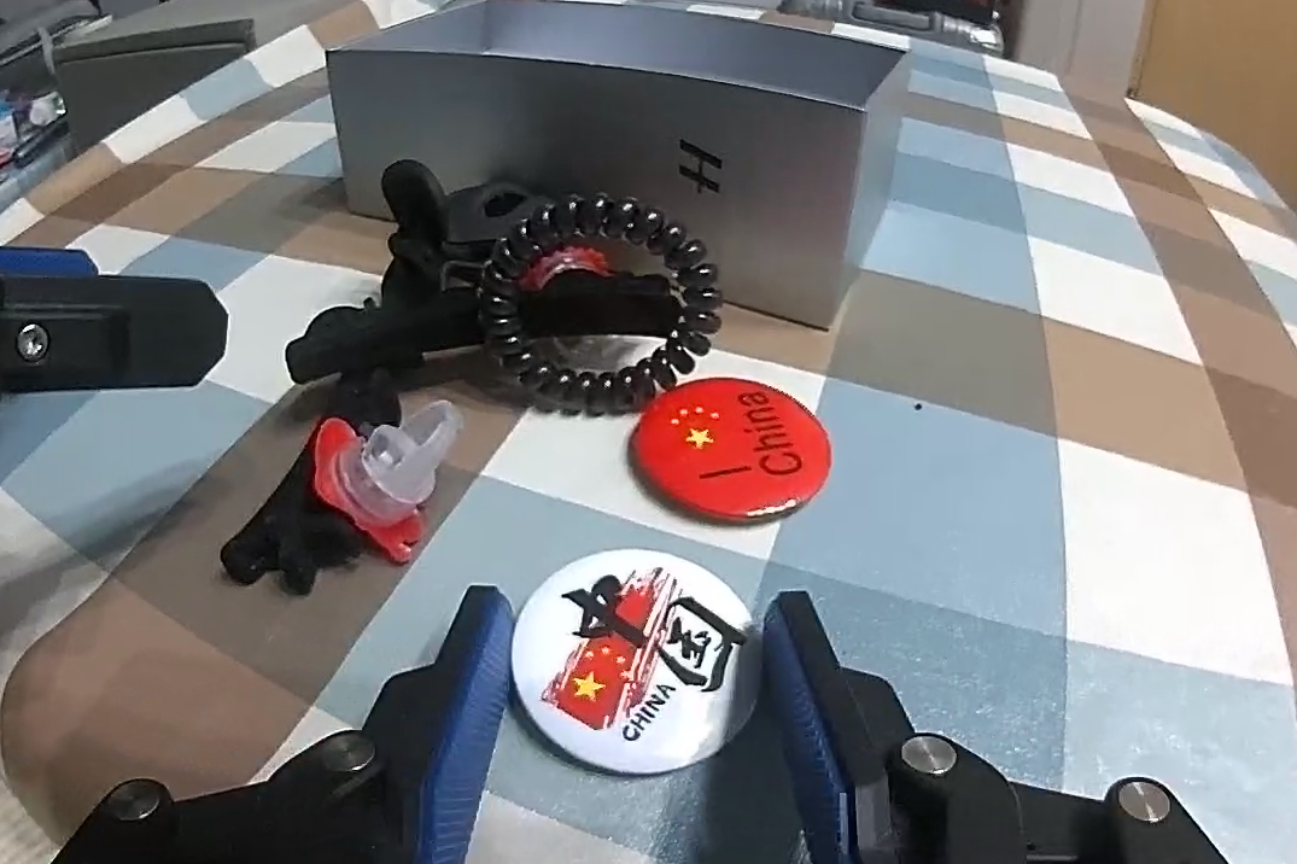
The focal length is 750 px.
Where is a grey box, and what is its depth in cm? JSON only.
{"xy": [759, 133], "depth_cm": 17.4}
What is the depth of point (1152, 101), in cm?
165.5
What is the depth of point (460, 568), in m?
0.139
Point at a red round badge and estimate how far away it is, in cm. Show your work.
Location: (726, 448)
Endpoints: (632, 449), (830, 449)
Size in the image = 830 - 632 = 198 px
Actual size ≈ 4.3 cm
Distance = focal length * actual size / size in the image = 750 * 4.3 / 198 = 16.3 cm
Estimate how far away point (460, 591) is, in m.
0.135
